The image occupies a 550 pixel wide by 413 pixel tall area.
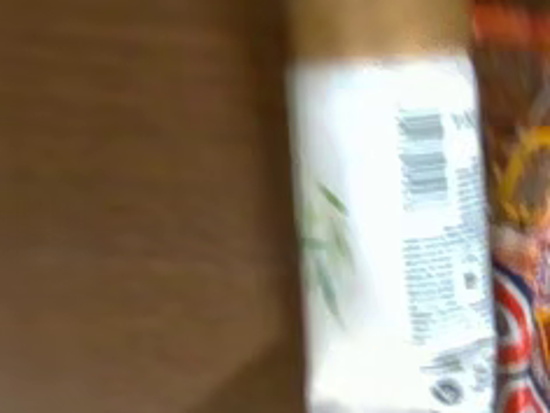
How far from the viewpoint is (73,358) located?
255mm

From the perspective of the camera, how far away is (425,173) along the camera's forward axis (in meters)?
0.194

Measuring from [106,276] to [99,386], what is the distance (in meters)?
0.038

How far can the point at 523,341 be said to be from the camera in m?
0.222

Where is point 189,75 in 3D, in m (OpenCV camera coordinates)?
(-0.027, -0.042, 0.239)

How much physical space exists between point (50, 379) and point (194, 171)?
0.284 feet

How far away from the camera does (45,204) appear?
24.6 cm

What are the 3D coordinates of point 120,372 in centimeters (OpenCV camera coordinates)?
(-5.3, 5.6, 25.6)

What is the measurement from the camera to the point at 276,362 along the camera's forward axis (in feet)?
0.841

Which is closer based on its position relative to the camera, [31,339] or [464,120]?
[464,120]

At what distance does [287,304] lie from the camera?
253mm

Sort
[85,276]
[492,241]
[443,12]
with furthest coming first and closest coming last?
[85,276] → [492,241] → [443,12]

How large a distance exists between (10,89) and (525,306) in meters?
0.172

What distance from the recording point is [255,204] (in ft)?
0.809

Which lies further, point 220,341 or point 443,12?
point 220,341

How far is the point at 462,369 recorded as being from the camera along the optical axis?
0.665 ft

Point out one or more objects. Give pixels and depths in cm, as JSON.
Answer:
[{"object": "white bar", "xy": [385, 290], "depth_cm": 20.0}, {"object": "orange-red bar", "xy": [532, 290], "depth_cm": 22.3}]
